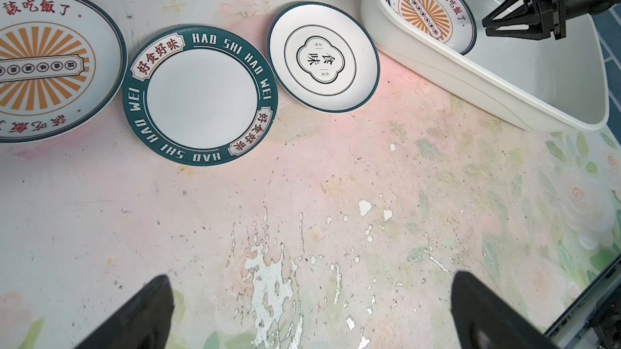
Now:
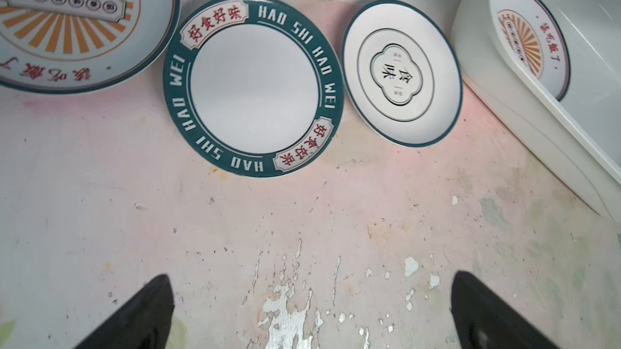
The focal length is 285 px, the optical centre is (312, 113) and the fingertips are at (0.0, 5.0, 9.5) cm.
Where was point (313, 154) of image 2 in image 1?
[260, 137]
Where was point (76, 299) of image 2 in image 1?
[88, 291]
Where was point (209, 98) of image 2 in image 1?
[165, 114]
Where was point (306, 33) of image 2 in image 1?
[236, 45]
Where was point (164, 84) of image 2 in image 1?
[126, 112]
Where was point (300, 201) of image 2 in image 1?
[259, 177]
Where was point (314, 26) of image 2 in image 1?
[241, 38]
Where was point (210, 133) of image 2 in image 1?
[171, 140]
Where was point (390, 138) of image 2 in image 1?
[324, 110]
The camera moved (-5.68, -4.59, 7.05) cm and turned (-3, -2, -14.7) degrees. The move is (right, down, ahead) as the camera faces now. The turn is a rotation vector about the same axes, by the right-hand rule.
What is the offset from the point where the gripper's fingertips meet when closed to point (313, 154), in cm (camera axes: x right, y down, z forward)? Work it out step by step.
In image 1: (260, 137)
Lens distortion: small
With the camera's turn undone = (260, 137) rotated by (3, 2, 14.7) degrees = (268, 109)
Disparity in x = 268 - 313 = -45 px
Pixels from centre = 268 - 312 = -44 px
Depth = (focal length * move right - pixels from centre * move ahead) / disparity = (285 * (-5.68) - (-44) * 7.05) / (-45) = (-1618.8 - (-310.2)) / (-45) = -1308.6 / (-45) = 29.1 cm
Right of the camera ≈ 0.1 cm
Down from the camera ≈ 3.9 cm
Offset = (right, down, depth) - fingertips = (0.1, 3.9, 29.1) - (0.0, 5.0, 9.5) = (0.1, -1.1, 19.6) cm
If I closed now, would that point be between the fingertips? no
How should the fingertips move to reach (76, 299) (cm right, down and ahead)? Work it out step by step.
In image 1: (88, 291)
Lens distortion: small
With the camera's turn undone = (88, 291) rotated by (3, 2, 14.7) degrees = (75, 209)
Disparity in y = 209 - 299 = -90 px
Pixels from centre = 209 - 113 = 96 px
Depth = (focal length * move down - pixels from centre * move ahead) / disparity = (285 * (-4.59) - 96 * 7.05) / (-90) = (-1308.15 - 676.8) / (-90) = -1984.95 / (-90) = 22.1 cm
Right of the camera ≈ -18.4 cm
Down from the camera ≈ 13.4 cm
Offset = (right, down, depth) - fingertips = (-18.4, 13.4, 22.1) - (0.0, 5.0, 9.5) = (-18.4, 8.4, 12.6) cm
If I closed now, would that point be between the fingertips? no
